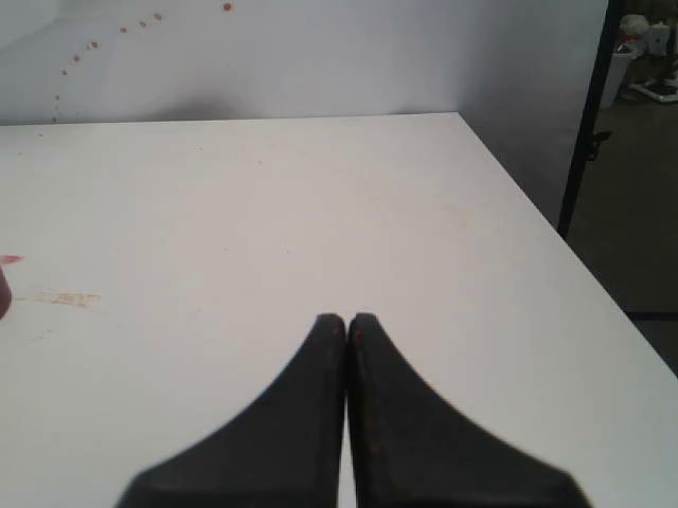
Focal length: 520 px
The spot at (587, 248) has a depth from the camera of 187 centimetres.
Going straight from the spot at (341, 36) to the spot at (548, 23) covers 26 centimetres.
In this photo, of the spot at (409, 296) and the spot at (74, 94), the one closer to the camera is the spot at (409, 296).
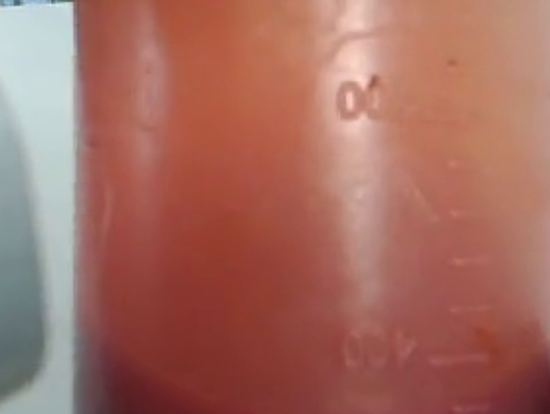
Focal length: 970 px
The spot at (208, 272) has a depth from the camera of 9 centimetres.
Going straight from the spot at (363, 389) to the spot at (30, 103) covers 57 centimetres.
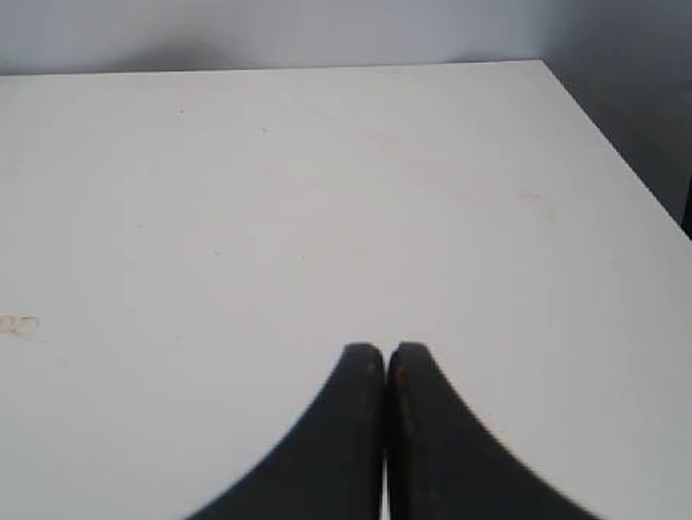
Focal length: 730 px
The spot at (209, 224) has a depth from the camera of 48 centimetres.
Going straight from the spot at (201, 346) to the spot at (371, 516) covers 33 centimetres.
